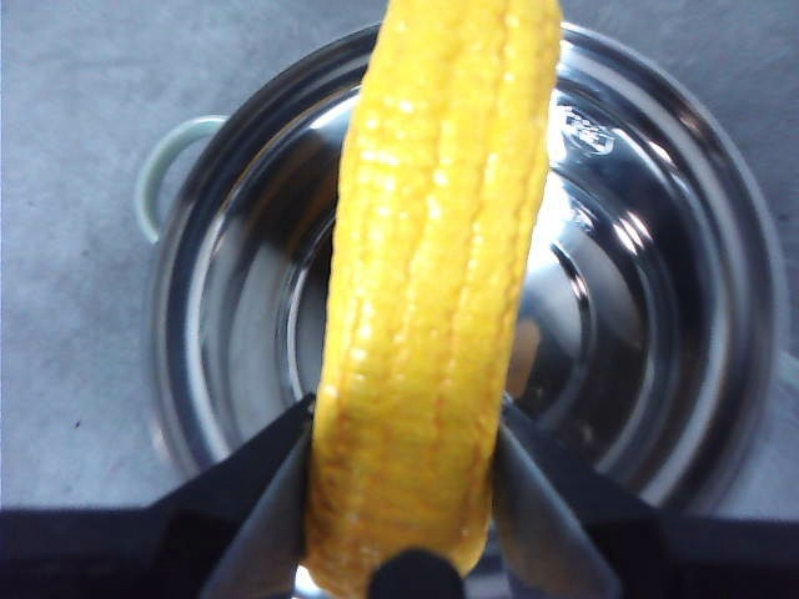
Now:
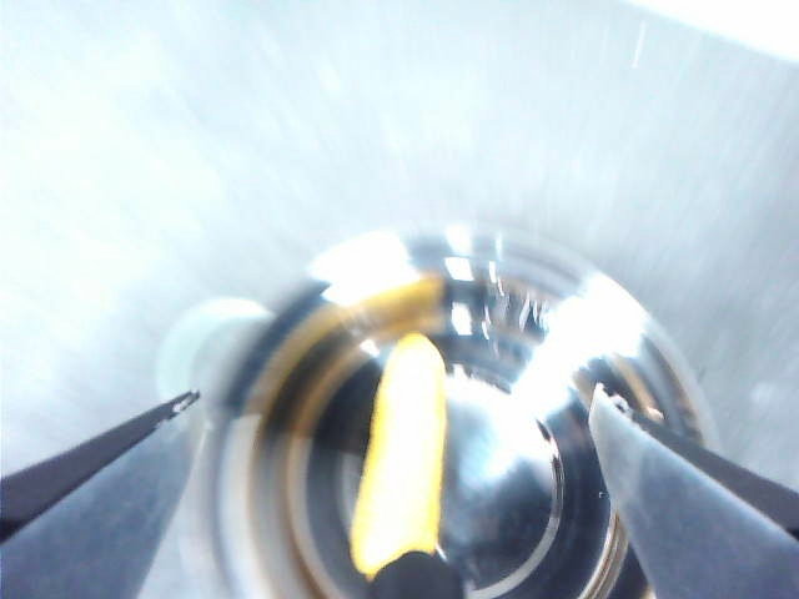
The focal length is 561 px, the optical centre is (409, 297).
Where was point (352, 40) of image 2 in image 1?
out of view
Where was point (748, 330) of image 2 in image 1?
out of view
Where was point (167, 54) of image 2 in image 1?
out of view
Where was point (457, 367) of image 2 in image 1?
hidden
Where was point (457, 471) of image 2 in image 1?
hidden
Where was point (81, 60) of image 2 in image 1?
out of view
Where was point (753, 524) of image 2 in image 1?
on the gripper
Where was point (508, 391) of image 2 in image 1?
hidden
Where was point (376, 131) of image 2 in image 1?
out of view
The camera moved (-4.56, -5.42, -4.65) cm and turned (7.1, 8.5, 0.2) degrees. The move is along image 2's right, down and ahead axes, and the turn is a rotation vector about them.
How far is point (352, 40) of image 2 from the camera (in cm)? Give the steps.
Match in image 1: out of view, so can't triangulate
Depth ≈ 49.6 cm
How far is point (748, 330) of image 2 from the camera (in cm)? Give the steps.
Match in image 1: out of view, so can't triangulate
Depth ≈ 39.0 cm
